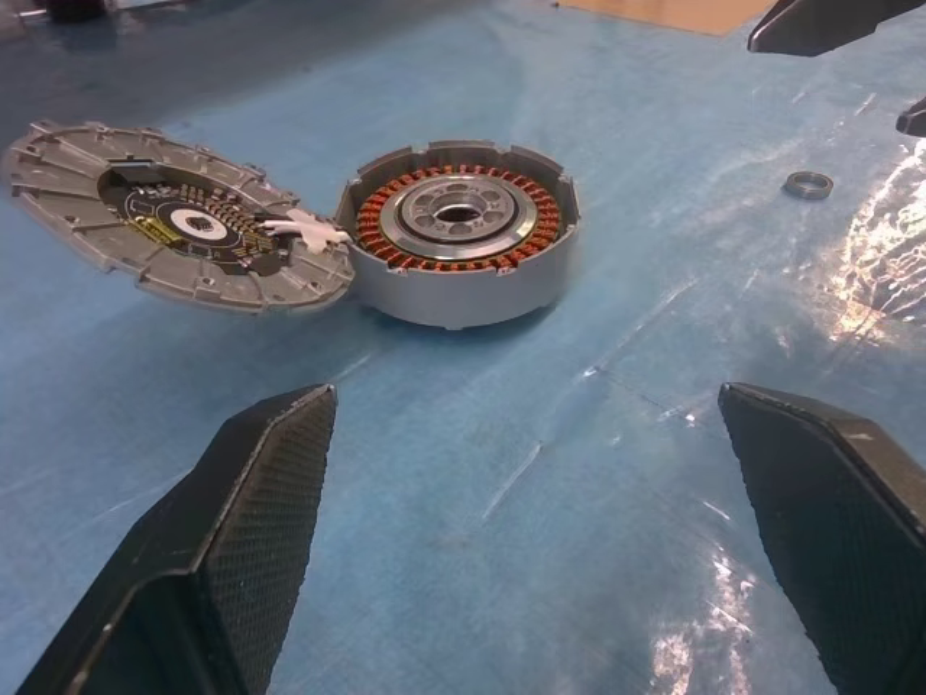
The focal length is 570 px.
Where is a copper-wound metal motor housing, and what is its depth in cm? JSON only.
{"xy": [460, 225], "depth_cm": 20.7}
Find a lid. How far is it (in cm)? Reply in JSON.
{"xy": [146, 203], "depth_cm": 16.1}
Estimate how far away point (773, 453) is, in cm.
8.7
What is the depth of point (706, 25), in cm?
44.7
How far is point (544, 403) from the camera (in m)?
0.19
